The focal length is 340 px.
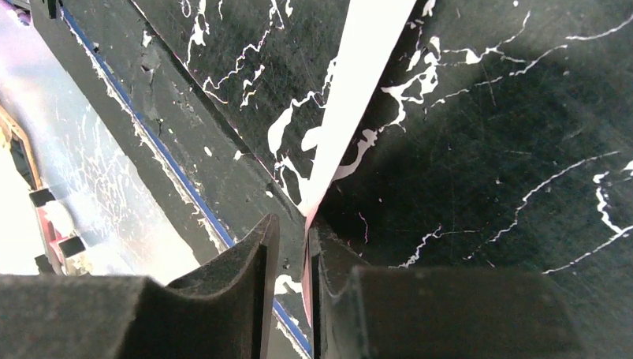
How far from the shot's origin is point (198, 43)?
163 mm

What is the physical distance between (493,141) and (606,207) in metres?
0.030

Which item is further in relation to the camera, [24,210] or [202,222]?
[24,210]

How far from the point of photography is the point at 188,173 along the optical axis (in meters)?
0.219

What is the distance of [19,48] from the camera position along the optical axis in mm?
377

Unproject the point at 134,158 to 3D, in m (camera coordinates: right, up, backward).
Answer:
(-0.143, 0.017, -0.265)

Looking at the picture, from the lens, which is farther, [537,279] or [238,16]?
[238,16]

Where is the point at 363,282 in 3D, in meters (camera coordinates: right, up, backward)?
(0.005, -0.012, -0.039)

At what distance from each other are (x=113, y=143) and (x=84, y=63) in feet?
0.214

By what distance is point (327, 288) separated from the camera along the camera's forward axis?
0.067m

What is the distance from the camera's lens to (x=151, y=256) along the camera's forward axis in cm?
33.1

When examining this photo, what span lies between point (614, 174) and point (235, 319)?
3.62 inches

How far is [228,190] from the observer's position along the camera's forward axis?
0.197 metres

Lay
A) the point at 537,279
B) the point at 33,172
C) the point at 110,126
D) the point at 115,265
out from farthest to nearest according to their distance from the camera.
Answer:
the point at 33,172 > the point at 115,265 > the point at 110,126 > the point at 537,279

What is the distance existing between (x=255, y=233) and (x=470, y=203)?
0.069m

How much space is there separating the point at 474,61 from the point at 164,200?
9.13 inches

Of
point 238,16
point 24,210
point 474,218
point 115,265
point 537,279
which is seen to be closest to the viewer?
point 537,279

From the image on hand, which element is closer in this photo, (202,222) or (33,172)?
(202,222)

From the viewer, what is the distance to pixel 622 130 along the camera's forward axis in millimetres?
77

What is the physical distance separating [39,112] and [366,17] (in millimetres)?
484

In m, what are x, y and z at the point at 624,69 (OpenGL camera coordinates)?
(0.066, 0.023, -0.073)

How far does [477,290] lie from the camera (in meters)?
0.033

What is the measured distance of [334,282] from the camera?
0.073 m
